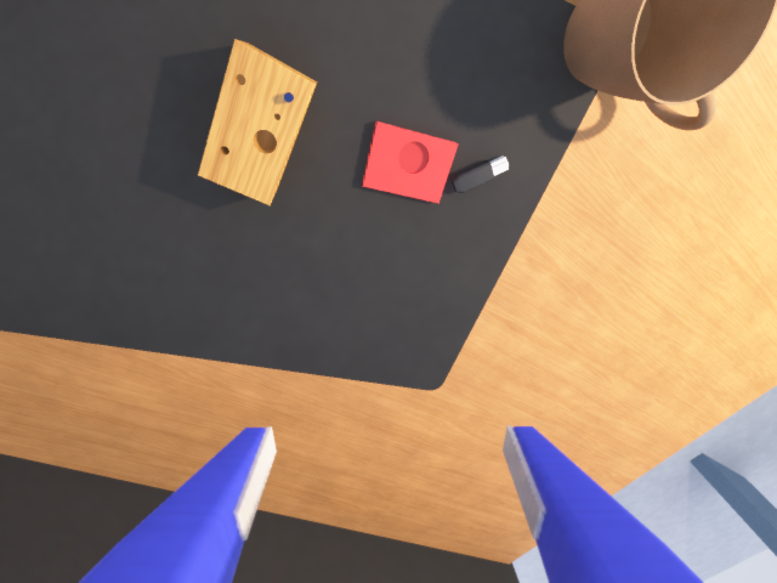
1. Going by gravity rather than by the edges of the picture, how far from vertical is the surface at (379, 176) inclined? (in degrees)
90°
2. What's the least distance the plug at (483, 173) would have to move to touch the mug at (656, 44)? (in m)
0.078 m
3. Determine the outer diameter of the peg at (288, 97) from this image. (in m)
0.006 m
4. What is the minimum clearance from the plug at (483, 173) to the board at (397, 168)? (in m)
0.006 m
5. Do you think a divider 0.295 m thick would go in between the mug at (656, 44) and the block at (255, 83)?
no
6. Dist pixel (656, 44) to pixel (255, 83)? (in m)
0.313 m
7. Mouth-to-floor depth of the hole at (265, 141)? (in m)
0.015 m
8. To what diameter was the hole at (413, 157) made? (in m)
0.027 m
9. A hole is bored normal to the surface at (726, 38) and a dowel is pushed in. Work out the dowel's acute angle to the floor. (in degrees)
2°
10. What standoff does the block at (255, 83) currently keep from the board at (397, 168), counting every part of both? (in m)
0.054 m
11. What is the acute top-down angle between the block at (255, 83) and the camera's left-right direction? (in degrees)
62°
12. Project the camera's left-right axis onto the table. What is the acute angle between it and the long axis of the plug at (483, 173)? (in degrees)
23°
